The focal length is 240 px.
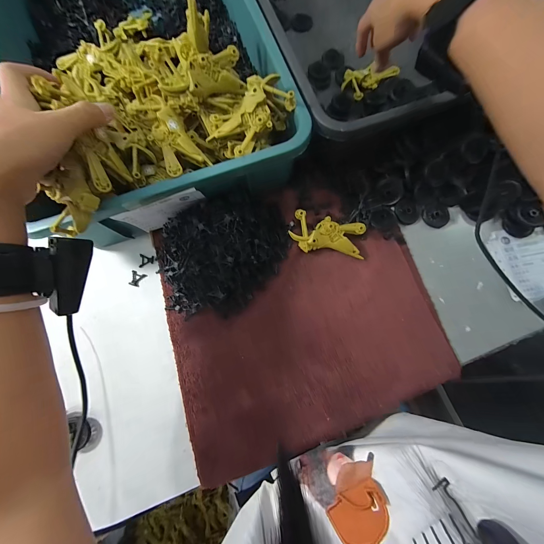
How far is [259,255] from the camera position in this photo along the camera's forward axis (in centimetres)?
30.3

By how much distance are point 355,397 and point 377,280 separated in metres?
0.156

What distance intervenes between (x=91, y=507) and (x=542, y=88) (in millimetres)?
576

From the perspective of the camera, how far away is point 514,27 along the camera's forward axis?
0.557ft

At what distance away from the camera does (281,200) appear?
0.348 meters

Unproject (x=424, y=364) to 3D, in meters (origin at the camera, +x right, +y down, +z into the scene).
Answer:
(0.193, 0.117, 0.301)

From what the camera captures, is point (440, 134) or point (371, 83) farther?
point (371, 83)

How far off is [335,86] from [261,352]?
17.63 inches

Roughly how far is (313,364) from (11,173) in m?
0.337

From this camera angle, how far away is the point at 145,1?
1.510ft

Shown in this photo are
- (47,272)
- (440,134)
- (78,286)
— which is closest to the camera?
(47,272)

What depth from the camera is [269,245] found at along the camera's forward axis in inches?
12.47

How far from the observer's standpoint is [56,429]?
0.584 ft

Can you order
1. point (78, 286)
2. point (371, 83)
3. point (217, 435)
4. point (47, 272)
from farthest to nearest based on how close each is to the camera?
point (371, 83), point (217, 435), point (78, 286), point (47, 272)

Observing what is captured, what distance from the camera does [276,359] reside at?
31.2 centimetres

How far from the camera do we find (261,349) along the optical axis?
313 mm

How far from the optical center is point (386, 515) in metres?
0.167

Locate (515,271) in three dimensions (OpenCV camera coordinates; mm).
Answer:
(335, 0, 326)

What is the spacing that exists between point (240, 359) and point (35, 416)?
0.191 metres

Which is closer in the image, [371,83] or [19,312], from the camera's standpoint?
[19,312]

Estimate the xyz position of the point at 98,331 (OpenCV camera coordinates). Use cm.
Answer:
(-22.7, 7.7, 30.9)

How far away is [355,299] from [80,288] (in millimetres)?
312

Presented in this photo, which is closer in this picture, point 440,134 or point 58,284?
point 58,284
